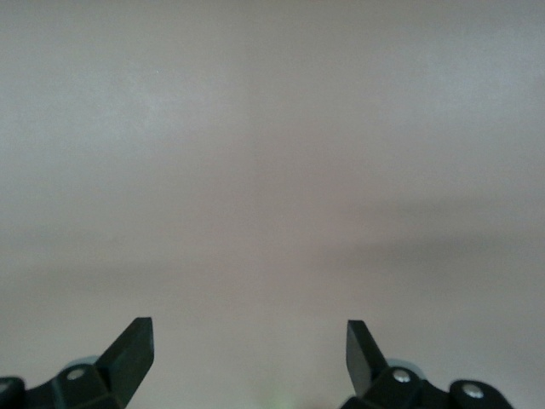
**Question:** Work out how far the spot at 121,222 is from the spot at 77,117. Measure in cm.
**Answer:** It's about 19.5 centimeters.

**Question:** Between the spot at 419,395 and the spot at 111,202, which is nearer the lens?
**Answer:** The spot at 419,395, I think.

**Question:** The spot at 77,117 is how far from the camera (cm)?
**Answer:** Its depth is about 55.7 centimeters.

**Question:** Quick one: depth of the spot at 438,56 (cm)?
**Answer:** Its depth is about 52.9 centimeters.

